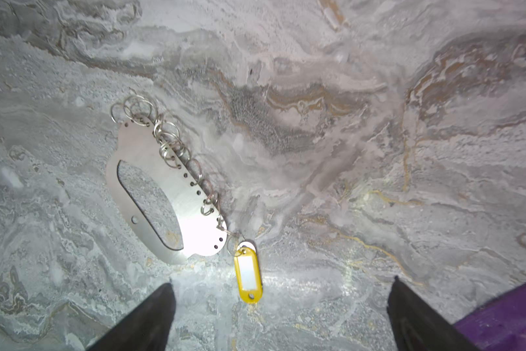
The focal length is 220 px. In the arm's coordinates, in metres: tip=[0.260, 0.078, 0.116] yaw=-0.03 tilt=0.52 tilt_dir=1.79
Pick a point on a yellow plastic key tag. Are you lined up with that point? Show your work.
Yellow plastic key tag: at (247, 264)
Where the gripper would land: (294, 233)
Gap right in the image ≈ -0.043 m
Gap up in the image ≈ -0.028 m
Image right, in the arm's axes = (cos(yaw), sin(yaw)) = (cos(-0.03), sin(-0.03)) = (1.000, -0.030)
Image up, in the arm's axes = (-sin(yaw), cos(yaw)) = (0.030, 1.000)
Move = gap right × image right + gap up × image up = -0.043 × (1.000, -0.030) + (-0.028) × (0.030, 1.000) = (-0.044, -0.027) m
New position = tip + move = (0.260, 0.078) + (-0.044, -0.027) = (0.216, 0.051) m
Length of the move = √((-0.044)² + (-0.027)²) = 0.052 m
Lined up (within 0.02 m)? 0.052 ≥ 0.02, so no
